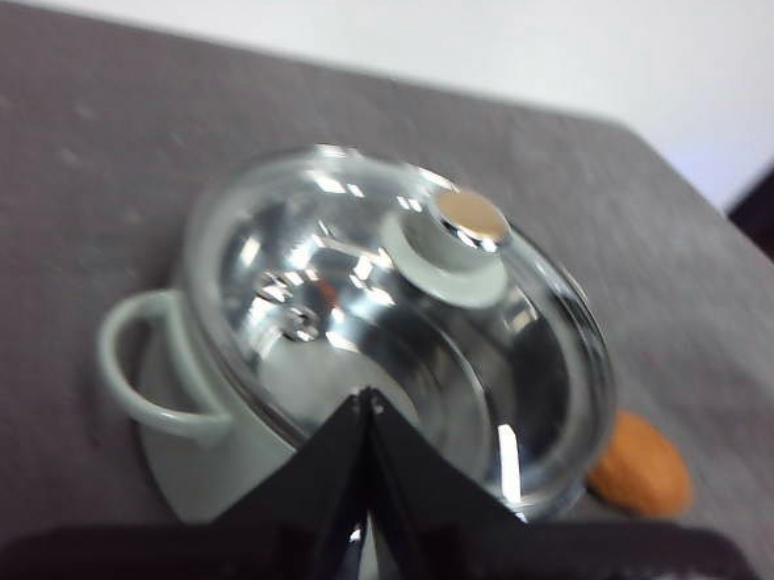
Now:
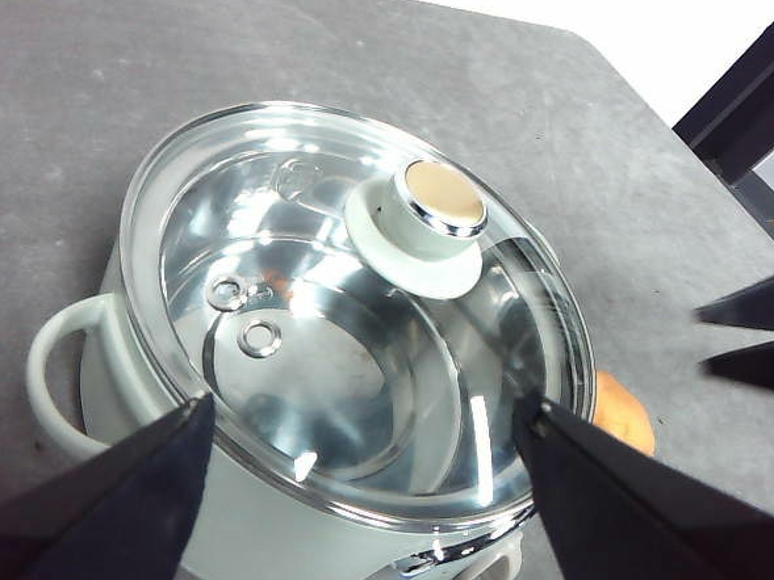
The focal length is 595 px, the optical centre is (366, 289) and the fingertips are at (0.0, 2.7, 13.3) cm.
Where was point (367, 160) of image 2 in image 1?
[404, 198]
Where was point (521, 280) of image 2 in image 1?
[539, 299]
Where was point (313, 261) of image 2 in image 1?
[351, 296]
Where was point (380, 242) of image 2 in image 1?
[413, 257]
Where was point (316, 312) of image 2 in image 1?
[351, 345]
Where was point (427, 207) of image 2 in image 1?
[455, 223]
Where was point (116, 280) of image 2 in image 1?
[179, 281]
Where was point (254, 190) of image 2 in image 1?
[303, 228]
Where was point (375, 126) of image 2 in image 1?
[413, 169]
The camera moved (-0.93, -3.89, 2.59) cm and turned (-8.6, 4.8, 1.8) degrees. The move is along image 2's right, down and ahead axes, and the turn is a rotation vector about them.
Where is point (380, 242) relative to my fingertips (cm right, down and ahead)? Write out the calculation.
Match in image 1: (413, 257)
Lens distortion: small
Without the rotation = (413, 257) rotated by (8.6, -4.8, -1.8) degrees = (361, 166)
Disparity in y = 166 - 242 = -76 px
Pixels from centre = 166 - 289 = -123 px
Depth = (focal length × move down - pixels from centre × move ahead) / disparity = (595 × (-3.89) - (-123) × 2.59) / (-76) = (-2314.55 - (-318.57)) / (-76) = -1995.98 / (-76) = 26.3 cm
Right of the camera = (x - centre x) × depth / focal length = (380 - 366) × 26.3 / 595 = 0.6 cm
Down from the camera = (y - centre y) × depth / focal length = (242 - 289) × 26.3 / 595 = -2.1 cm
Offset = (right, down, depth) - fingertips = (0.6, -2.1, 26.3) - (0.0, 2.7, 13.3) = (0.6, -4.8, 13.0) cm
Between the fingers? no
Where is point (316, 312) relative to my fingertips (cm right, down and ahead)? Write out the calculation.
Match in image 1: (351, 345)
Lens distortion: small
Without the rotation = (351, 345) rotated by (8.6, -4.8, -1.8) degrees = (301, 257)
Disparity in y = 257 - 312 = -55 px
Pixels from centre = 257 - 289 = -32 px
Depth = (focal length × move down - pixels from centre × move ahead) / disparity = (595 × (-3.89) - (-32) × 2.59) / (-55) = (-2314.55 - (-82.88)) / (-55) = -2231.67 / (-55) = 40.6 cm
Right of the camera = (x - centre x) × depth / focal length = (316 - 366) × 40.6 / 595 = -3.4 cm
Down from the camera = (y - centre y) × depth / focal length = (312 - 289) × 40.6 / 595 = 1.6 cm
Offset = (right, down, depth) - fingertips = (-3.4, 1.6, 40.6) - (0.0, 2.7, 13.3) = (-3.4, -1.1, 27.3) cm
Between the fingers? no
